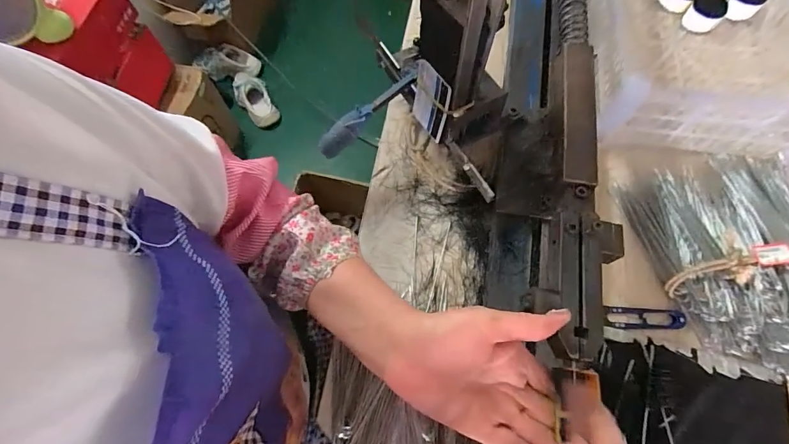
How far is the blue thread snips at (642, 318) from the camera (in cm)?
44.5
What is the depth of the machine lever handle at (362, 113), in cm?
47.5
